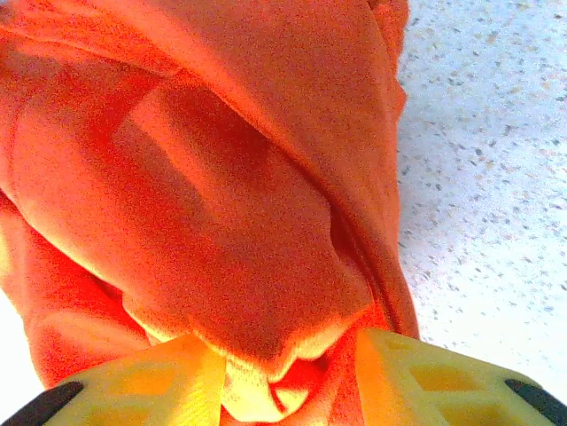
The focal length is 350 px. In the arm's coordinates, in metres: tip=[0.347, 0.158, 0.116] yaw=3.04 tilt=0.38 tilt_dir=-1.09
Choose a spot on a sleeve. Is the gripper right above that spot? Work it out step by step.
Sleeve: pixel (80, 327)
Where the gripper would land: (289, 345)
Error right in the picture ≈ -0.103 m
Error up in the picture ≈ -0.024 m (measured in the arm's xy plane; from this camera angle, the point appears above the landing spot)
Picture right, in the arm's axes = (cos(yaw), sin(yaw)) = (cos(3.04), sin(3.04)) = (-0.995, 0.101)
Picture up, in the arm's axes = (-sin(yaw), cos(yaw)) = (-0.101, -0.995)
Move = error right × picture right + error up × picture up = -0.103 × (-0.995, 0.101) + (-0.024) × (-0.101, -0.995) = (0.105, 0.013) m
New position = tip + move = (0.347, 0.158) + (0.105, 0.013) = (0.452, 0.171) m
Distance to move = √(0.105² + 0.013²) = 0.106 m
Lined up (within 0.02 m)? 0.106 ≥ 0.02, so no
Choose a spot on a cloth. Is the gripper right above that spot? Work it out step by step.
Cloth: pixel (198, 155)
Where the gripper would land: (289, 345)
Error right in the picture ≈ -0.026 m
Error up in the picture ≈ 0.051 m
Picture right, in the arm's axes = (cos(yaw), sin(yaw)) = (cos(3.04), sin(3.04)) = (-0.995, 0.101)
Picture up, in the arm's axes = (-sin(yaw), cos(yaw)) = (-0.101, -0.995)
Move = error right × picture right + error up × picture up = -0.026 × (-0.995, 0.101) + 0.051 × (-0.101, -0.995) = (0.021, -0.053) m
New position = tip + move = (0.347, 0.158) + (0.021, -0.053) = (0.368, 0.105) m
Distance to move = √(0.021² + (-0.053)²) = 0.057 m
Lined up (within 0.02 m)? 0.057 ≥ 0.02, so no
